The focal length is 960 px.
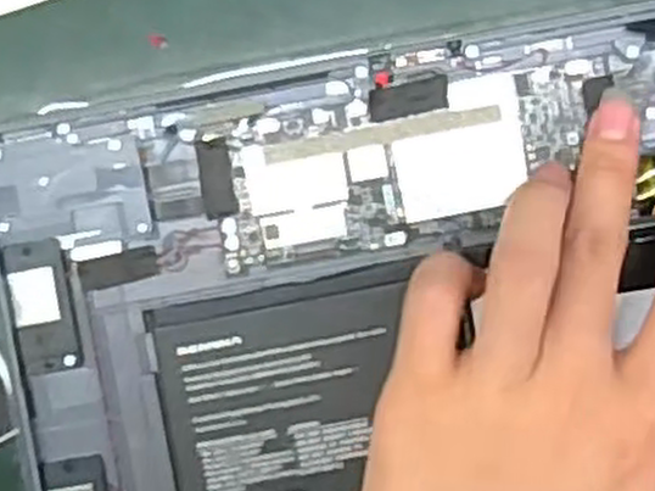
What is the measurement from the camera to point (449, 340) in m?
0.26

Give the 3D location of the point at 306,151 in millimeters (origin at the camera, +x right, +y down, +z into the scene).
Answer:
(-6, -29, 292)

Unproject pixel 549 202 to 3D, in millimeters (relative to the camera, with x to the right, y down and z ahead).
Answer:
(62, -12, 263)

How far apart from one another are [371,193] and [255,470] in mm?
92

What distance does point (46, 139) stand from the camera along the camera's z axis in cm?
29.8

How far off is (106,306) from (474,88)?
0.13 m

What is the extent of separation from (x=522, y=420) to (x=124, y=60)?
17.4cm

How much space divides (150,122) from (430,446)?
0.13 m

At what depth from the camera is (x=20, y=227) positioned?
0.991 feet

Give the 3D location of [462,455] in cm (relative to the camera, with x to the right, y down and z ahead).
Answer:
(3.6, 5.5, 25.5)

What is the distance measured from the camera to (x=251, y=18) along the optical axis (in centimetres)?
31.7

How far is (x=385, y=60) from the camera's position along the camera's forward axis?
286 millimetres

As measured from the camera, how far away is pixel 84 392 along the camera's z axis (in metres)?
0.31

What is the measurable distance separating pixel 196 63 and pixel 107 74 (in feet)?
0.10

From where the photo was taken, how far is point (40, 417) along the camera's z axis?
1.009 ft

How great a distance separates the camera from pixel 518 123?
286 mm

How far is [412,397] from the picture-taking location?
26.1 centimetres
